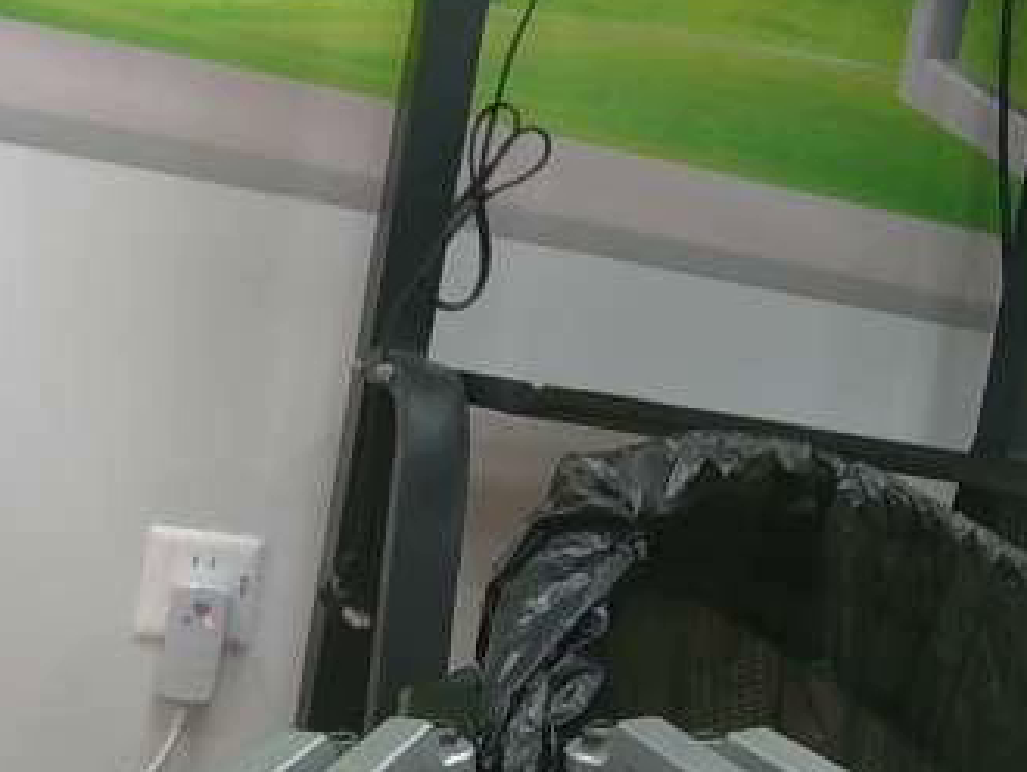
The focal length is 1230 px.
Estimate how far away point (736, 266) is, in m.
1.003
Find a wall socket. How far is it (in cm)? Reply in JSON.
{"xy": [213, 561], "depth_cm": 90.6}
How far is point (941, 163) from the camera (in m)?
1.044
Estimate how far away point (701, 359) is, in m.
1.005
